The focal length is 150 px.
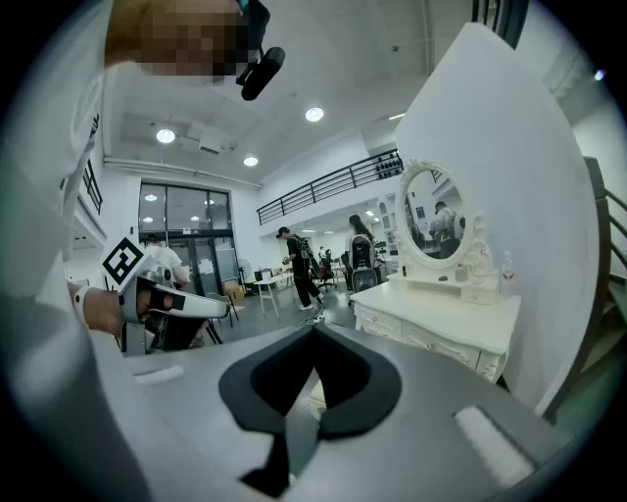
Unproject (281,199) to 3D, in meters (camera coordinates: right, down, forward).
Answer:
(-1.301, -2.033, 5.758)

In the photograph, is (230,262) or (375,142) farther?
(230,262)

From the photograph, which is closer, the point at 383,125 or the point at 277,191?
the point at 383,125

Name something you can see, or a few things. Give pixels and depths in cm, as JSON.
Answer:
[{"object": "dressing table", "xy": [442, 329], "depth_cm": 42.1}]

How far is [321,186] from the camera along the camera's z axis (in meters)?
4.90

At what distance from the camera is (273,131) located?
12.869ft

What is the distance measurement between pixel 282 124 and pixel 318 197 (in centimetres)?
266.0

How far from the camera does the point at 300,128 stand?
399.4 cm

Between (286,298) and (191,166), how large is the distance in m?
5.48

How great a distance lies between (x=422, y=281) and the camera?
0.78m

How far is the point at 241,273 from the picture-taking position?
526.2cm

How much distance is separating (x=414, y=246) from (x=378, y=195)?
3.55 metres

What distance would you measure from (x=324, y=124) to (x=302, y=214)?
10.339 feet

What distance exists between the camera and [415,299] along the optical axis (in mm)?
741

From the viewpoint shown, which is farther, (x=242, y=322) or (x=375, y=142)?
(x=375, y=142)

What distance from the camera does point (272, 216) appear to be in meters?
6.07

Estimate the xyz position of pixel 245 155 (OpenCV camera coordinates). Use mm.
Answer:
(-2465, -3403, 4554)

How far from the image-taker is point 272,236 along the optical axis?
647.1 centimetres
